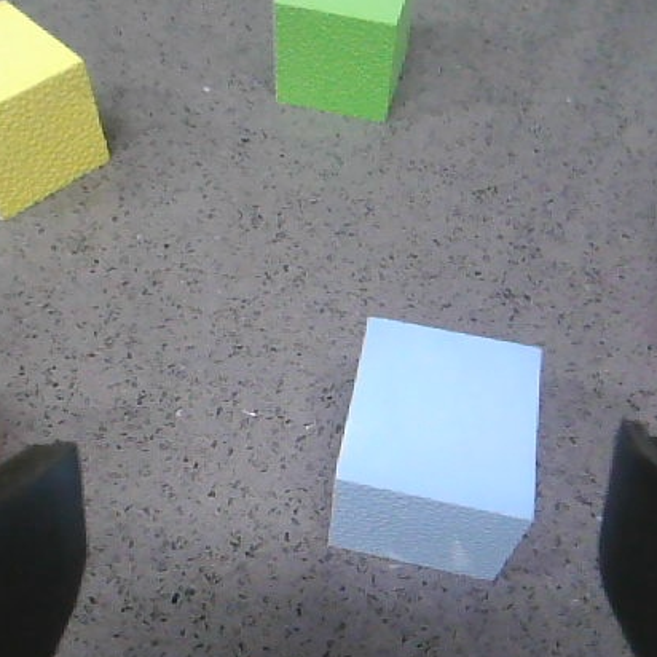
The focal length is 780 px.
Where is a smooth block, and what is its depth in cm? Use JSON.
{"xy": [434, 483], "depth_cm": 23.4}
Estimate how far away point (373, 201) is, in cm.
38.3
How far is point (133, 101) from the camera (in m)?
0.42
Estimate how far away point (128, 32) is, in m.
0.45
